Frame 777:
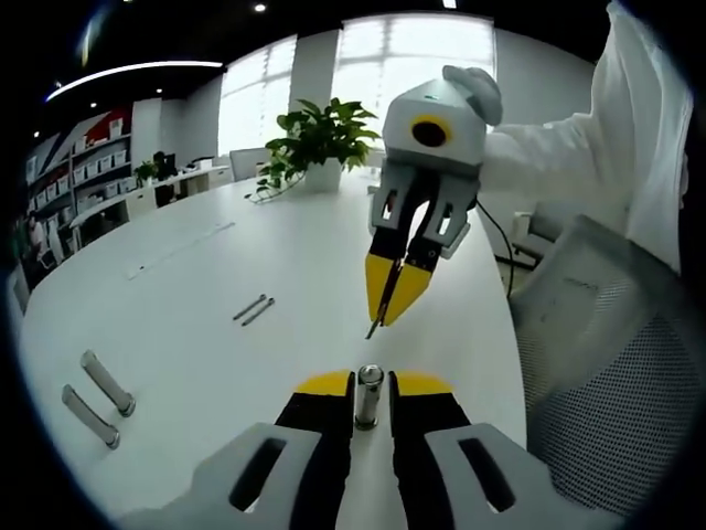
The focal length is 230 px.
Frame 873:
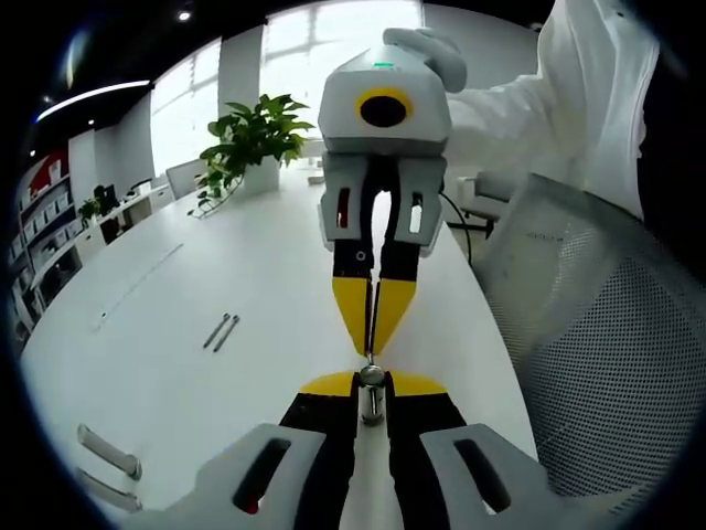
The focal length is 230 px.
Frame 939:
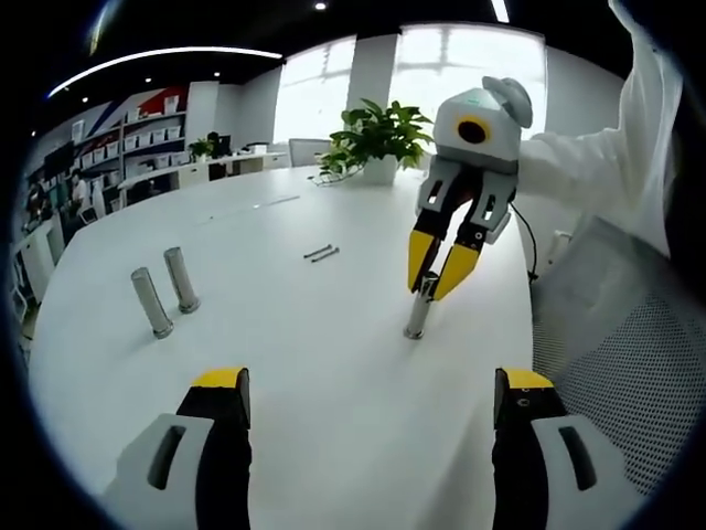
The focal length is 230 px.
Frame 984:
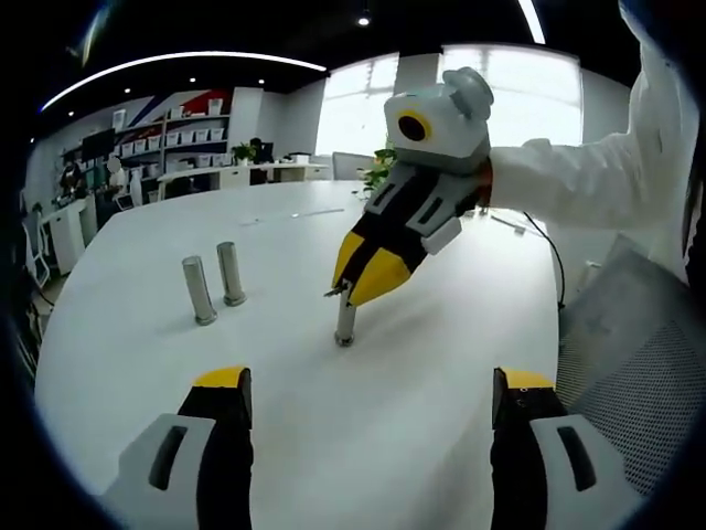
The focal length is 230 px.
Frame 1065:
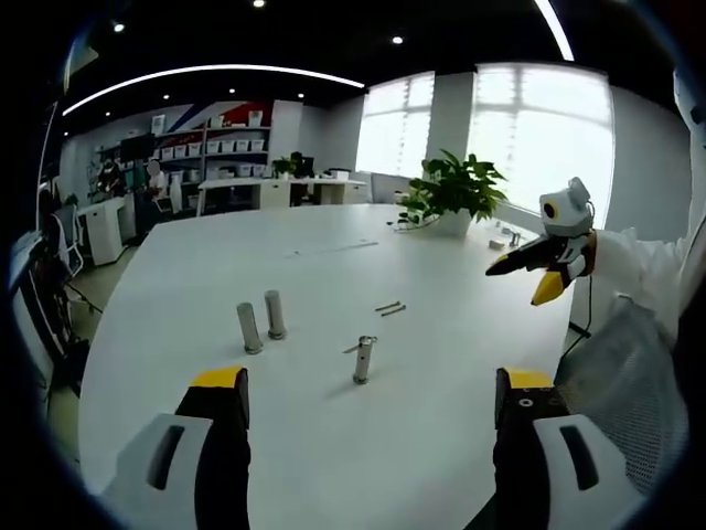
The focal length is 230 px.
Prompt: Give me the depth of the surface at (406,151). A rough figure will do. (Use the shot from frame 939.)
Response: 81 centimeters from the camera.

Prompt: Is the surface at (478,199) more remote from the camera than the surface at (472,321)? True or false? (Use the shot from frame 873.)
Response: true

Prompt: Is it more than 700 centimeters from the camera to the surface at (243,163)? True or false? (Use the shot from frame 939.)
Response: false

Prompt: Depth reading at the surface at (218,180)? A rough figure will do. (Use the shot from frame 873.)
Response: About 58 centimeters.

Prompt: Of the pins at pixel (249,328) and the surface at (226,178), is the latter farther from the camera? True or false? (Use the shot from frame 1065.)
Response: true

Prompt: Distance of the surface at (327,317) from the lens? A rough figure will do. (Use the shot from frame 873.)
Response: Looks like 24 centimeters.

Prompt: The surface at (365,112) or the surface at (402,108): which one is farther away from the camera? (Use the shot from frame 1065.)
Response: I think the surface at (365,112).

